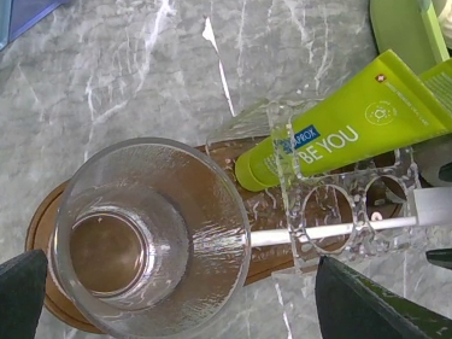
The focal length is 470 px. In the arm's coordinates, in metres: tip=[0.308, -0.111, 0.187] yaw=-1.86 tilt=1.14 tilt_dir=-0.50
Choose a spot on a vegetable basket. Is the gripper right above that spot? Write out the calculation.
Vegetable basket: at (408, 30)
Spot straight below the gripper: (92, 285)
Offset right in the image: about 0.242 m
Offset up in the image: about 0.215 m
Image right, in the arm's axes = (cos(yaw), sin(yaw)) = (cos(-1.86), sin(-1.86)) = (-0.285, -0.958)
Image up, in the arm's axes = (-sin(yaw), cos(yaw)) = (0.958, -0.285)
Move = offset right * image right + offset up * image up = 0.242 * (-0.285, -0.958) + 0.215 * (0.958, -0.285) = (0.137, -0.293) m
Goal = tip + move = (0.308, -0.111) + (0.137, -0.293) = (0.445, -0.404) m
Distance to move = sqrt(0.137^2 + (-0.293)^2) = 0.323 m
Lined up (within 0.02 m)? 0.323 >= 0.02, so no
